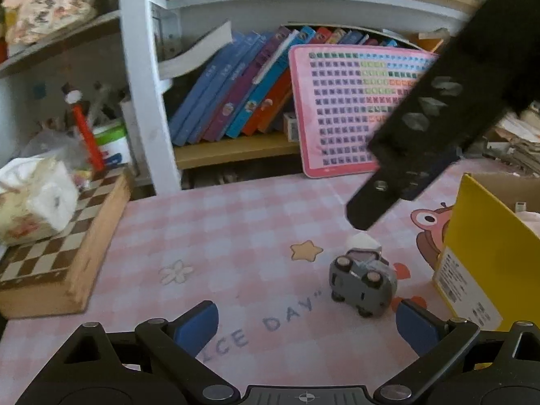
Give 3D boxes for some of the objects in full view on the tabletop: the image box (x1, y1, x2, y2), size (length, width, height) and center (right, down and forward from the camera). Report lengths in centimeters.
1. gray toy car: [329, 249, 397, 317]; [5.0, 4.6, 4.3]; [7.9, 7.3, 24.3] cm

